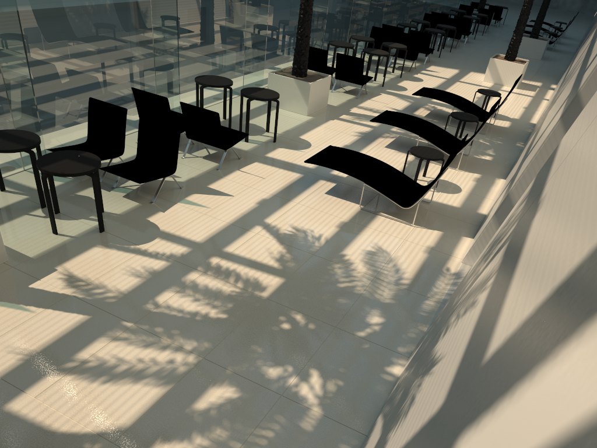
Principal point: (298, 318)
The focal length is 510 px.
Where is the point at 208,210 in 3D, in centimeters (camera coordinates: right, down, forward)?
(-122, -146, 687)

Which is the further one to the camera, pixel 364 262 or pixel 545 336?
pixel 364 262

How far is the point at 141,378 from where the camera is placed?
4.36m

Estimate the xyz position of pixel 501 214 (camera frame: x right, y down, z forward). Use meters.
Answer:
(2.40, -1.23, 5.99)

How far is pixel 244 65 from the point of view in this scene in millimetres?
10926

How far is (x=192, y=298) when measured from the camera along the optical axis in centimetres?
532

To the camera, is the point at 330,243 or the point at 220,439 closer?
the point at 220,439

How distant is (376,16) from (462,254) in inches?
518

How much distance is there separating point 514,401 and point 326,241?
5638 millimetres

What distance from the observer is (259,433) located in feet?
13.3

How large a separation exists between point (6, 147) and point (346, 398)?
485cm

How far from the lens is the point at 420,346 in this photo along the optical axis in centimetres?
448

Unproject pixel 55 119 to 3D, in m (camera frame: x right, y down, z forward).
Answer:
(-3.50, -2.87, 7.32)

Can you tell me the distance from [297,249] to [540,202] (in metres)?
3.92

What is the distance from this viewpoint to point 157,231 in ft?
20.6

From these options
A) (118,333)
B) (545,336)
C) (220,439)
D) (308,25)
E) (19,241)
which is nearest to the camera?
(545,336)

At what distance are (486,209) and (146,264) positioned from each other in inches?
208

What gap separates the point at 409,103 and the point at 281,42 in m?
3.36

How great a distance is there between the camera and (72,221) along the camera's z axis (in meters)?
6.24

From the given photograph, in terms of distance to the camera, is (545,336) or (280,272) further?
(280,272)

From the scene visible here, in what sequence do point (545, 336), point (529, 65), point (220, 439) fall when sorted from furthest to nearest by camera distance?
1. point (529, 65)
2. point (220, 439)
3. point (545, 336)

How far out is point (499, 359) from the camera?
4.70ft

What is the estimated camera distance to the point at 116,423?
396 centimetres
